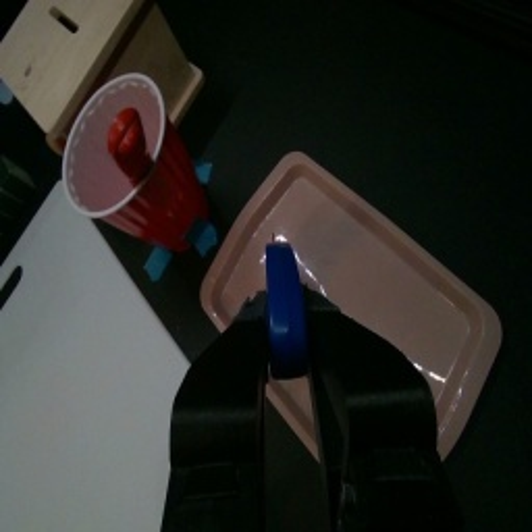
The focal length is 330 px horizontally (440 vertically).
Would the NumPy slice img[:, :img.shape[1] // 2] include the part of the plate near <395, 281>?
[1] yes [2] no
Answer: 2
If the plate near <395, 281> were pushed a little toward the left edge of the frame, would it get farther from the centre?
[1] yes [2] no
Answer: 2
